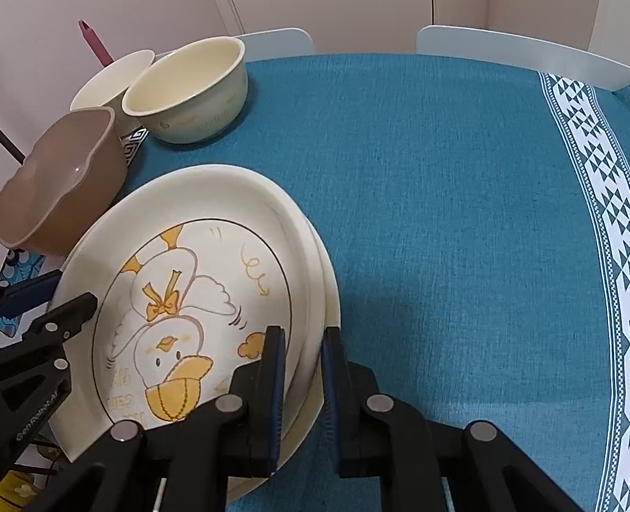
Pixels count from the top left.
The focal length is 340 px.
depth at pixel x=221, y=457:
6 centimeters
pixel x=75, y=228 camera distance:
22 centimeters
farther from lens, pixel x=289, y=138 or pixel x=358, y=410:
pixel x=289, y=138
